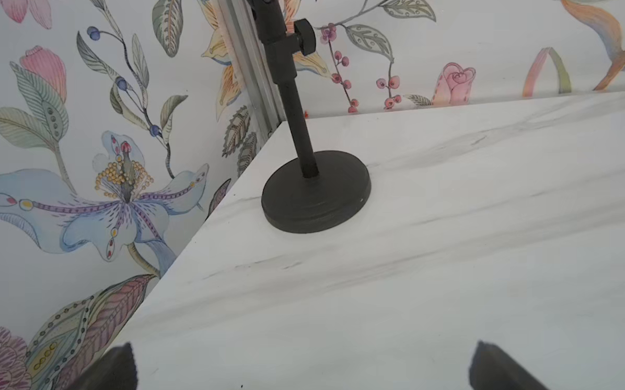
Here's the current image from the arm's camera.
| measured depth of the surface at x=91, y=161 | 32.2 cm |
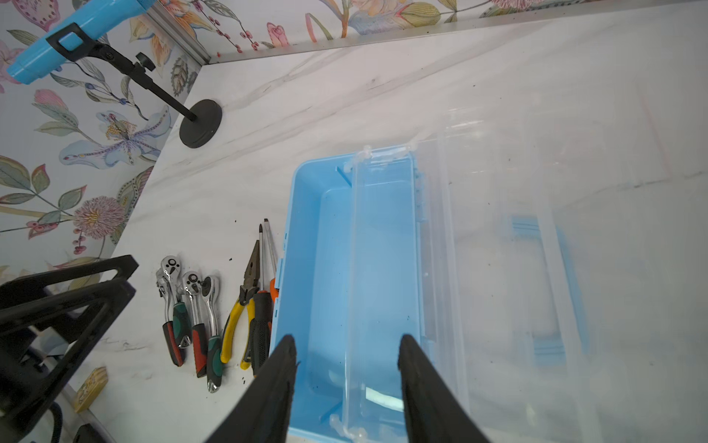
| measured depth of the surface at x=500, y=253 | 26.9 cm |
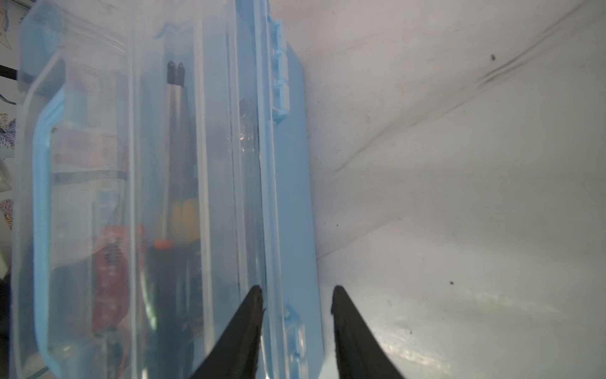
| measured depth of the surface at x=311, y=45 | 18.0 cm |
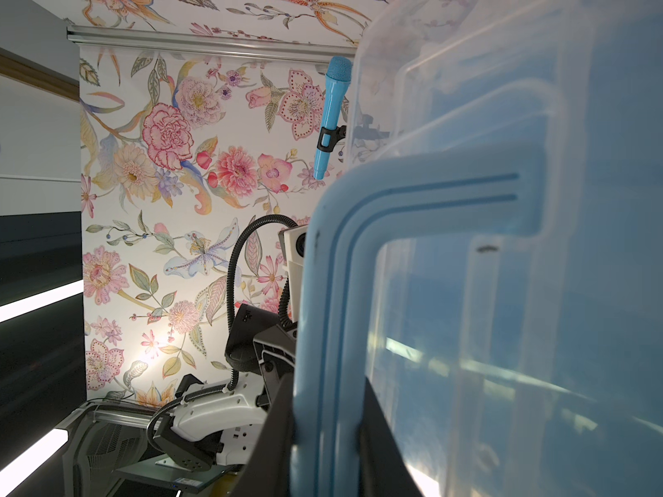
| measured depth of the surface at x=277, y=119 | 73.9 cm |
